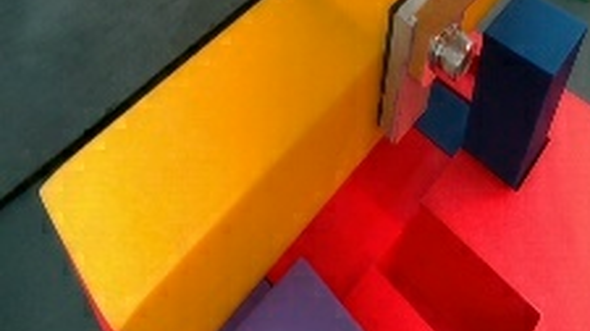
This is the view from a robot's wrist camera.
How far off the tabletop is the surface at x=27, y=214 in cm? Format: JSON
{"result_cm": 0.0}
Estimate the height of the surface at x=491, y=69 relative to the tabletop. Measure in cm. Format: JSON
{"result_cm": 9.7}
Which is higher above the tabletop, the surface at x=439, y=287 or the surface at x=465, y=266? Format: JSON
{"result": "surface at x=465, y=266"}
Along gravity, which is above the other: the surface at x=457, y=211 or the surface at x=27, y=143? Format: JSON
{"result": "surface at x=457, y=211"}
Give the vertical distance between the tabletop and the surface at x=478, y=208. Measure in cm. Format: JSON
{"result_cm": 5.4}
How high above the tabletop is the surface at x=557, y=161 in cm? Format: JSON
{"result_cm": 5.4}
